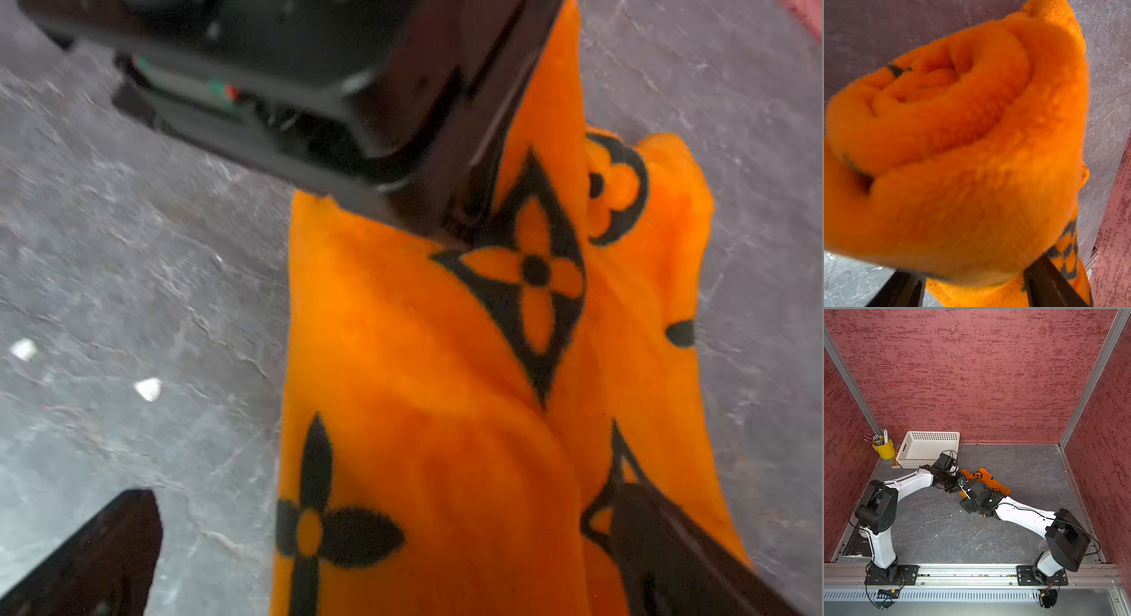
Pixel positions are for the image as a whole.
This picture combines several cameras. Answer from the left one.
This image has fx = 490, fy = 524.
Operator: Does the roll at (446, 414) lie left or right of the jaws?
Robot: right
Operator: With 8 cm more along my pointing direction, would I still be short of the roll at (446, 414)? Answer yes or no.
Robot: No.
